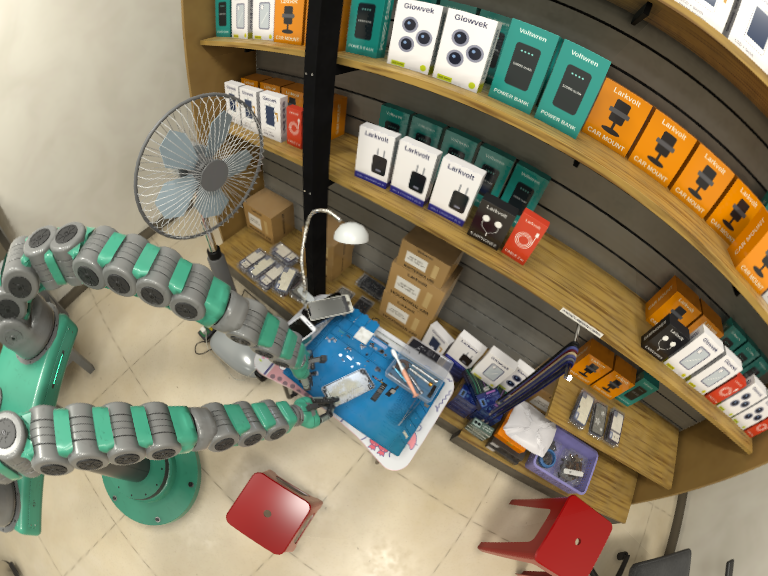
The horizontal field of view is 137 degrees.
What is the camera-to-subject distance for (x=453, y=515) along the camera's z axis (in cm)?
112.2

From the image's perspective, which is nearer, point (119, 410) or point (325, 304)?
point (119, 410)

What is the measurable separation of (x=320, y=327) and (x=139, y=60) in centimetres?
172.3

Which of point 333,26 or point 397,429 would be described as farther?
point 397,429

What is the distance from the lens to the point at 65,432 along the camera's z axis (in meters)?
0.298

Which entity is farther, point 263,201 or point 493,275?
point 263,201

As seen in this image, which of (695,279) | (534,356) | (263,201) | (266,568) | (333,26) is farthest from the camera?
(263,201)

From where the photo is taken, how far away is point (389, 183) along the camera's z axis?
95.5 centimetres

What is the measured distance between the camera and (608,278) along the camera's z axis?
88.4cm

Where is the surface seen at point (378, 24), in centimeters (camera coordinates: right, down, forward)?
(-1.4, -66.2, 61.8)

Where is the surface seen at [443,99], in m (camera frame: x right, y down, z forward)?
(0.186, -0.589, 0.874)

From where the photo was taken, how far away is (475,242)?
867 millimetres

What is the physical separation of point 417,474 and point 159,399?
1247mm

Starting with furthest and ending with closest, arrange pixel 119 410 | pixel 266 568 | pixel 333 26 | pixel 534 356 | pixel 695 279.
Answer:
pixel 534 356
pixel 266 568
pixel 695 279
pixel 333 26
pixel 119 410

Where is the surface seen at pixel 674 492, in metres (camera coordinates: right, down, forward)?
(1.312, 0.923, 0.806)

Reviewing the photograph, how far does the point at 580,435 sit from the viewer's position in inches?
38.89

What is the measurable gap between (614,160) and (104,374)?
87.29 inches

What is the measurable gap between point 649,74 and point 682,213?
1.190ft

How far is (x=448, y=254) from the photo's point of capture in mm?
1123

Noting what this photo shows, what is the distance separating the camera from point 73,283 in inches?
17.67

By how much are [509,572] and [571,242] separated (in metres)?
1.416

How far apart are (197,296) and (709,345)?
1.287 meters

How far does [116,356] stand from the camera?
1.271 metres
